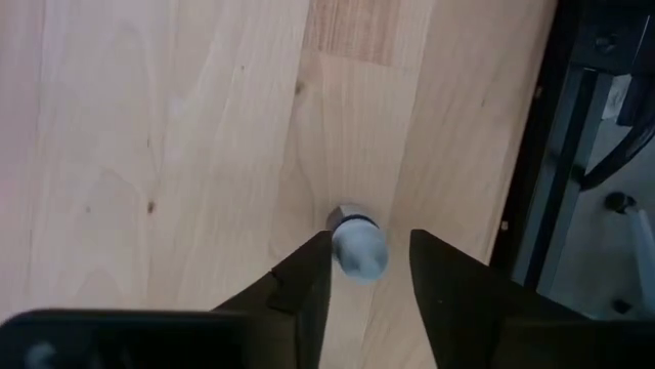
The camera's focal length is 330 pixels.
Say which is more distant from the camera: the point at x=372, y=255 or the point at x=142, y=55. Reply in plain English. The point at x=142, y=55, it's more distant.
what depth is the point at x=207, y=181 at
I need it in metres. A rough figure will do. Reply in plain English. About 0.13 metres from the camera.
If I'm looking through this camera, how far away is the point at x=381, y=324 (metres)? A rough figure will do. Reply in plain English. I'd say 0.15 metres.
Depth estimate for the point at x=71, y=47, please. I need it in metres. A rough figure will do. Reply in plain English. That's 0.12 metres.
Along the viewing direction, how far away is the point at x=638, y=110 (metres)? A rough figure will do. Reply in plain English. 0.12 metres or so.
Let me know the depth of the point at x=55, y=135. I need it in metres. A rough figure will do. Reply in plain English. About 0.12 metres.
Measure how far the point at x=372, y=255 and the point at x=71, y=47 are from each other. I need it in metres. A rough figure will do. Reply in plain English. 0.13 metres or so.
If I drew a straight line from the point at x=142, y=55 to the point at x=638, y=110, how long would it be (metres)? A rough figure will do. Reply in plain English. Around 0.18 metres.
